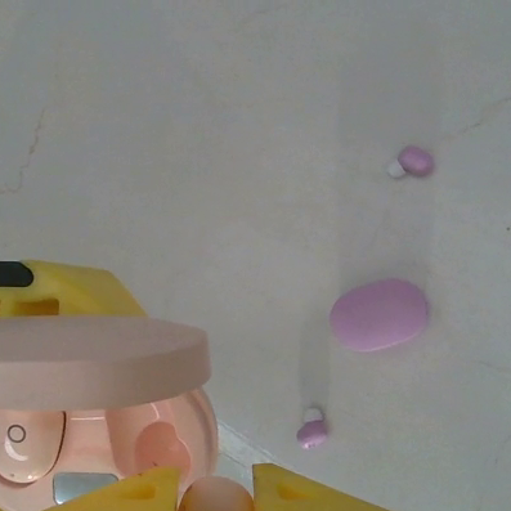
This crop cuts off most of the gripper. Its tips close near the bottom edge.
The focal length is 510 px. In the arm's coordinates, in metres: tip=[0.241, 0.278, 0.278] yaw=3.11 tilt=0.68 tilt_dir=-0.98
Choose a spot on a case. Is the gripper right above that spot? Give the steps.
Case: pixel (380, 315)
Where the gripper would land: (217, 489)
Error right in the image: about 0.000 m
Error up in the image: about 0.046 m
Image right, in the arm's axes = (cos(yaw), sin(yaw)) = (cos(3.11), sin(3.11)) = (-1.000, 0.032)
Image up, in the arm's axes = (-sin(yaw), cos(yaw)) = (-0.032, -1.000)
Move = error right * image right + error up * image up = 0.000 * (-1.000, 0.032) + 0.046 * (-0.032, -1.000) = (-0.001, -0.046) m
Goal = tip + move = (0.241, 0.278) + (-0.001, -0.046) = (0.240, 0.232) m
Distance to move = sqrt((-0.001)^2 + (-0.046)^2) = 0.046 m
Lined up (within 0.02 m)? 0.046 >= 0.02, so no
